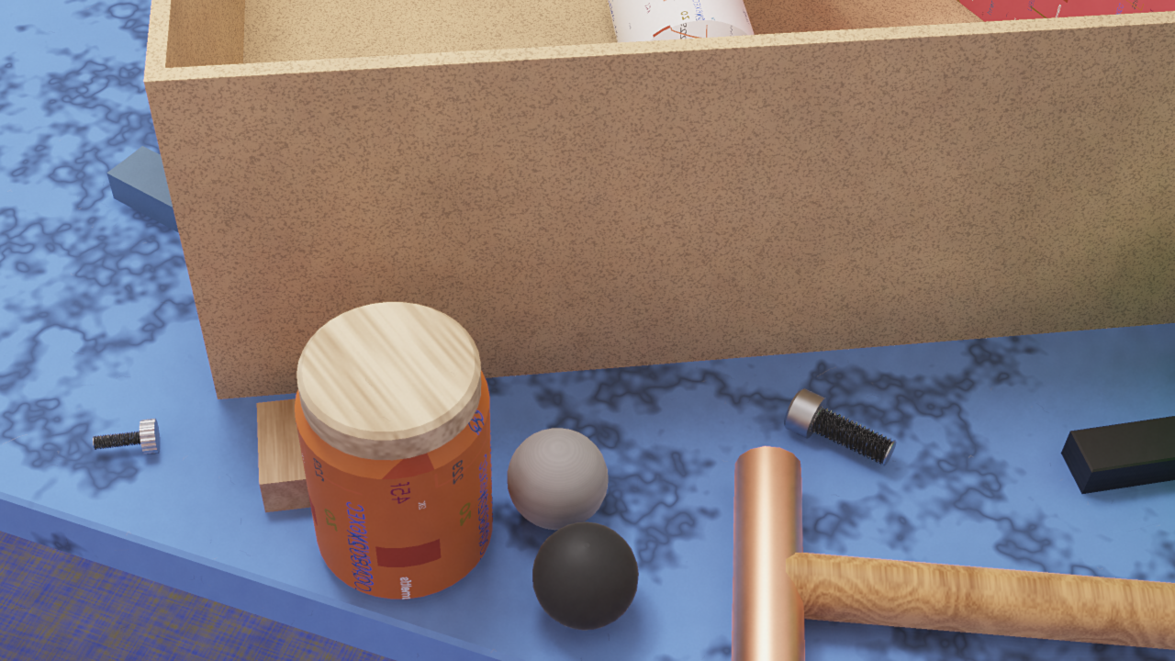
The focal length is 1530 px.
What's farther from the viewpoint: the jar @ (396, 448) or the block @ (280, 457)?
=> the block
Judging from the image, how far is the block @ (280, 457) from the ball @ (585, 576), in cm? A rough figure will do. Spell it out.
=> fourteen centimetres
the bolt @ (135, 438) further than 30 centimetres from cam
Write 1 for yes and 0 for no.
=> 1
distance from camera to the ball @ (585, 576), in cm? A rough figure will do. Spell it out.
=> fifty-five centimetres
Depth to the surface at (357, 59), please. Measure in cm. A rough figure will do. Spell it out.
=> fifty-four centimetres
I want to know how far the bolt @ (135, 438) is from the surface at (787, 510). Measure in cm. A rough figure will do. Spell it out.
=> twenty-six centimetres
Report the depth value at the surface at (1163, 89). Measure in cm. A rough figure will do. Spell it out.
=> fifty-nine centimetres
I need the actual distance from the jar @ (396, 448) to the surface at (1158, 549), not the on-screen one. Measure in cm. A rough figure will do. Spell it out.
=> thirty-one centimetres
